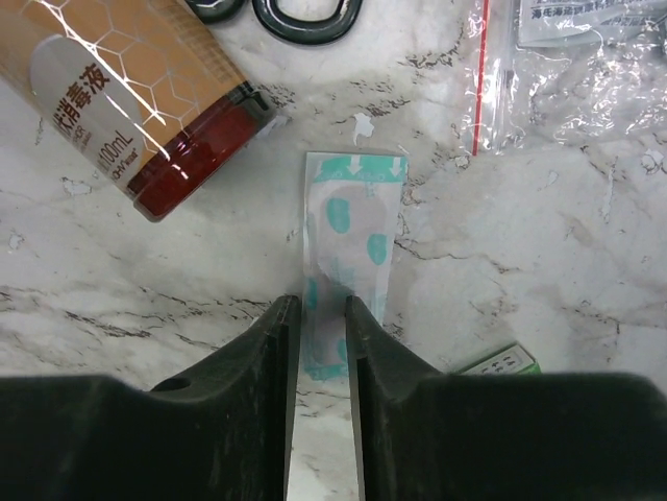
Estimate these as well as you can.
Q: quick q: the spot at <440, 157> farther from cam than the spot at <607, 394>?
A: Yes.
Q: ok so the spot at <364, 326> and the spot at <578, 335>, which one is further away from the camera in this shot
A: The spot at <578, 335>.
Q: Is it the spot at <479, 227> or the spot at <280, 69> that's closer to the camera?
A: The spot at <280, 69>.
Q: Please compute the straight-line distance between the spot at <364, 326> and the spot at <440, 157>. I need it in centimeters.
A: 6.4cm.
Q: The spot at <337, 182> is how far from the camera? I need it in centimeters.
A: 13.6cm.
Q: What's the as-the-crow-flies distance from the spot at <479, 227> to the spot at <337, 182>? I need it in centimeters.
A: 5.4cm.
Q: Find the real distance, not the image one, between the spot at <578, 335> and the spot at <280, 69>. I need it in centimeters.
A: 15.2cm.
